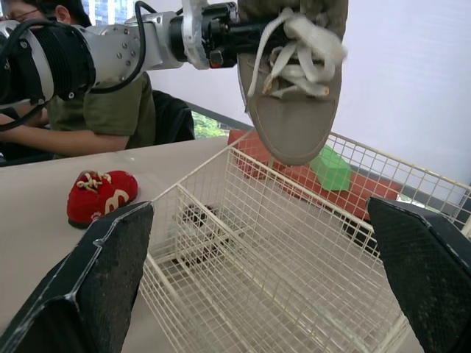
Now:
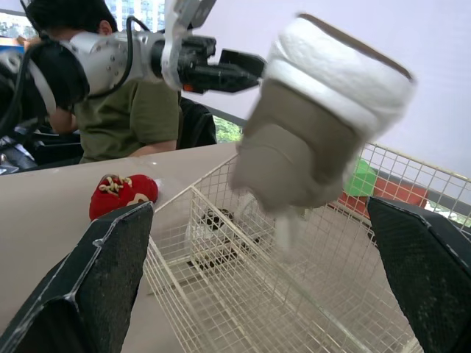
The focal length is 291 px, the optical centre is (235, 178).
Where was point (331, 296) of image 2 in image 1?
[315, 287]
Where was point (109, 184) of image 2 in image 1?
[87, 180]
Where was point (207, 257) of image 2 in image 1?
[193, 254]
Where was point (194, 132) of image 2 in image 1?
[173, 127]
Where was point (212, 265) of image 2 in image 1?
[198, 262]
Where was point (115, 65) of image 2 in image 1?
moved
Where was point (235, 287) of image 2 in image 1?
[223, 282]
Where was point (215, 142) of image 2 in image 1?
[193, 137]
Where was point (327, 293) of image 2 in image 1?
[311, 285]
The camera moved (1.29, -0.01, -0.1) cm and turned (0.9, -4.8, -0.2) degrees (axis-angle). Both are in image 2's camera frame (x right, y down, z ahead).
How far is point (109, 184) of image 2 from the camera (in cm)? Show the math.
Match in image 1: (87, 180)
Lens distortion: small
Without the rotation = (87, 180) rotated by (-0.9, 4.8, 0.2) degrees = (116, 184)
Shift in x = 116 - 109 = 7 px, too small to triangulate
Depth by eye: about 45.1 cm
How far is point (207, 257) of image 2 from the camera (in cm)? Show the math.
Match in image 1: (193, 254)
Lens distortion: small
Without the rotation = (193, 254) rotated by (-0.9, 4.8, 0.2) degrees = (217, 258)
Shift in x = 217 - 207 = 10 px
Pixels from centre = 217 - 235 = -18 px
Depth = (focal length * move right - pixels from centre * move ahead) / shift = (291 * 1.29 - (-18) * (-0.1)) / 10 = (375.39 - 1.8) / 10 = 373.59 / 10 = 37.4 cm
